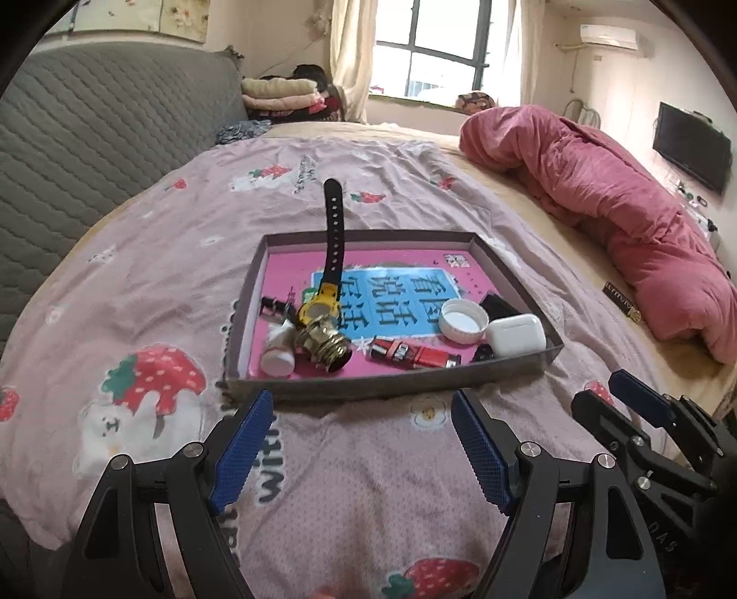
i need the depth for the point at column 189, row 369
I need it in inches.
8.7in

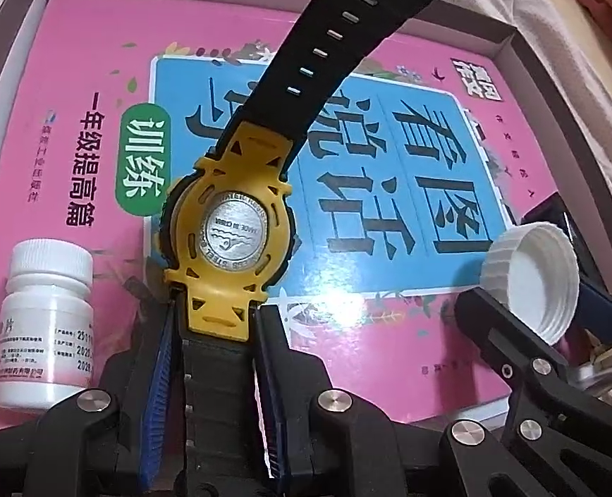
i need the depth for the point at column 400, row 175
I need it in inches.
7.5in

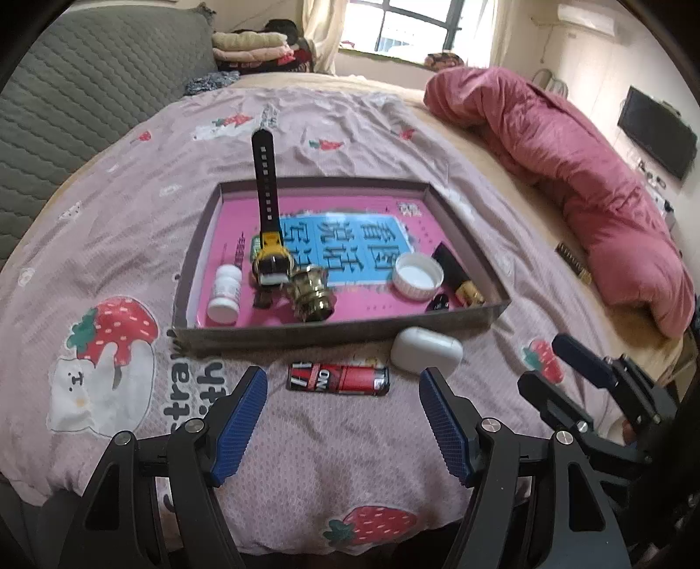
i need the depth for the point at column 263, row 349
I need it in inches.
8.2in

